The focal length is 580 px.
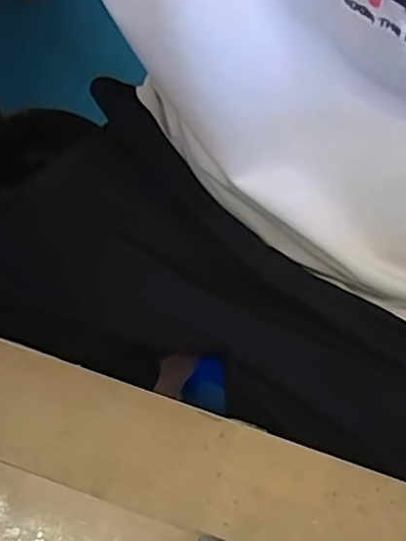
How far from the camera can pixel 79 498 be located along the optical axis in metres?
0.24

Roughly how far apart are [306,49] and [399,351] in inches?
8.74

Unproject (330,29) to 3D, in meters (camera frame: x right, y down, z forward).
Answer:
(0.057, -0.104, 0.276)

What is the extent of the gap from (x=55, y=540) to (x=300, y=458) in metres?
0.11

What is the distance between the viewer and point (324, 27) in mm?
276

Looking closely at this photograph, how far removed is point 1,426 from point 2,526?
0.141ft

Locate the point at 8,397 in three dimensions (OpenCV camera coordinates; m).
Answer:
(-0.087, 0.058, 0.259)

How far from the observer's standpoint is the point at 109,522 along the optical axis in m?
0.23

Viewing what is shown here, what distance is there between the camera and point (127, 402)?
0.26 m

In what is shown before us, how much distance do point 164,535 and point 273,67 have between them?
0.719 feet

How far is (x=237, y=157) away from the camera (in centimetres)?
32.1

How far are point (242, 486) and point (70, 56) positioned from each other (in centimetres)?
113.3

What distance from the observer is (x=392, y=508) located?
0.23 m

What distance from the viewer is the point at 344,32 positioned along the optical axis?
0.897ft

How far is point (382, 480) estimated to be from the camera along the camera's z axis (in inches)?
9.33

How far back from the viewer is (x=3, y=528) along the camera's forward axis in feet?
0.76

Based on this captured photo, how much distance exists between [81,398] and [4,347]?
4.5 centimetres

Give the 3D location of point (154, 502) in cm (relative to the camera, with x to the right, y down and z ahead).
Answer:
(-2.1, 9.9, 23.5)
